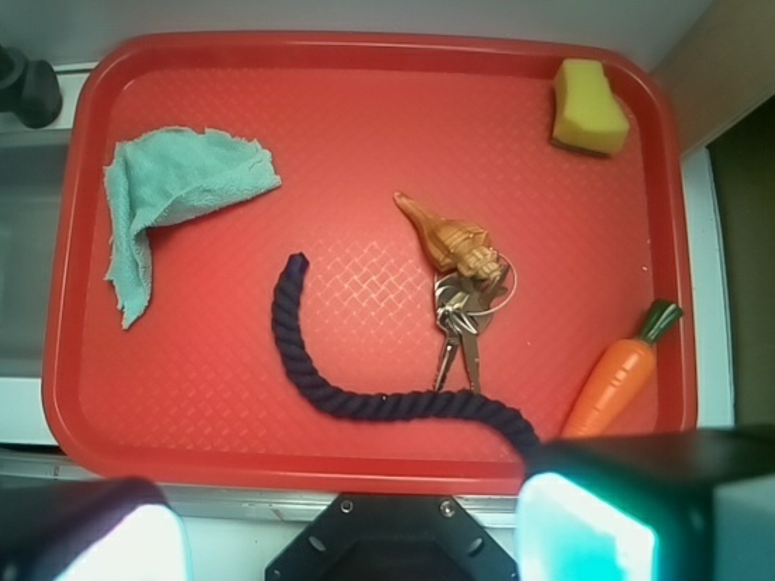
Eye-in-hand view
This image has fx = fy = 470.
Reading the image from its right edge, does the yellow sponge come later than the shell?
(A) no
(B) yes
(A)
If you convert top-origin pixel y to y-up coordinates using y' = height - y, which has the larger y', the orange toy carrot or the yellow sponge?
(A) the orange toy carrot
(B) the yellow sponge
(B)
A person stands across from the camera looking straight at it. To that person, is the shell on the right or left side of the yellow sponge?
(A) right
(B) left
(A)
